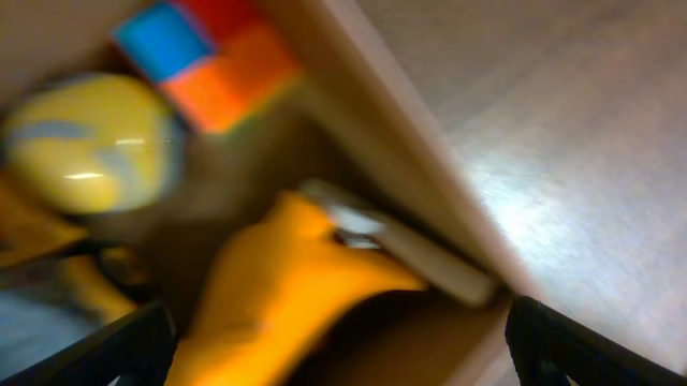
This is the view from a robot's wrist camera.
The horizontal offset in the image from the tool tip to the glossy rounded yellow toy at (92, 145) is 0.09 meters left.
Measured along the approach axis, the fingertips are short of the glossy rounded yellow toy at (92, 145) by 0.05 meters.
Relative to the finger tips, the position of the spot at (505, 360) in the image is lower.
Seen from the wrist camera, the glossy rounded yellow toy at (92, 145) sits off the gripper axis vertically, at 0.03 meters up.
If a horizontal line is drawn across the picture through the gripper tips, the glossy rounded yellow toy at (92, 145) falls above it.
